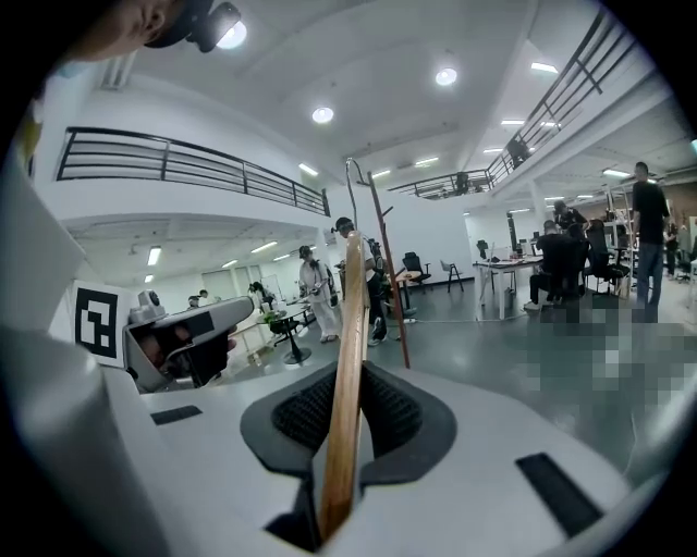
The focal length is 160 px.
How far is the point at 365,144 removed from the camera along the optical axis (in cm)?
564.8

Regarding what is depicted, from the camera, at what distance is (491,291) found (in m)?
3.208

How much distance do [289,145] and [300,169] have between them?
0.938 metres

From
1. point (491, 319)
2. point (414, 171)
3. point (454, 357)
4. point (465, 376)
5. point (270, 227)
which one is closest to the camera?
point (465, 376)

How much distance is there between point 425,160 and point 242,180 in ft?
27.469

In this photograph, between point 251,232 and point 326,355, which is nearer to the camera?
point 326,355

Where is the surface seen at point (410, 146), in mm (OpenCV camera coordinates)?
(2589, -6117, 5976)

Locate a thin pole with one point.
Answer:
[392,275]

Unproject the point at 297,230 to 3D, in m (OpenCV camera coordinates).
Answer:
(-1.618, -1.521, 4.608)

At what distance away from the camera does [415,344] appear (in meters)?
2.191

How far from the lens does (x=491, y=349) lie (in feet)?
5.018

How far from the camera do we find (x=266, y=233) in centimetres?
425.7

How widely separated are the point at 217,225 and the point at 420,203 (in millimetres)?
5537

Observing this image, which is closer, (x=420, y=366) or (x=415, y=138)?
(x=420, y=366)

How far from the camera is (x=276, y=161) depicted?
3.922 m

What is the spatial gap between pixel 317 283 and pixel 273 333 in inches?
87.76

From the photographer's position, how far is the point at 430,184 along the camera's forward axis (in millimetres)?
5764

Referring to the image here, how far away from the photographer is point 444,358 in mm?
1709
